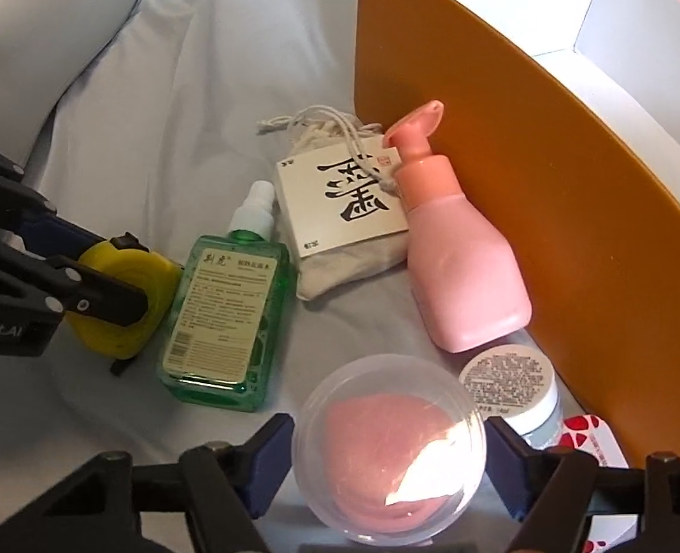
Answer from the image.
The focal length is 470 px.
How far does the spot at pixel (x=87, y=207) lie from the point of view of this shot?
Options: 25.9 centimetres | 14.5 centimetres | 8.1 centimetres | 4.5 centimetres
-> 25.9 centimetres
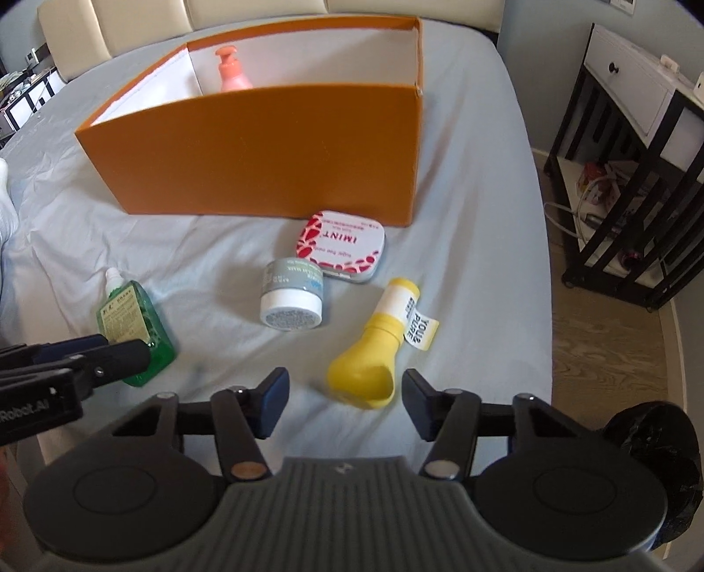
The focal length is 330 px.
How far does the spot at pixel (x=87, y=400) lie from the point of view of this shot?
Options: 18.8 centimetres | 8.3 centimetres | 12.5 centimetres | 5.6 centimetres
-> 18.8 centimetres
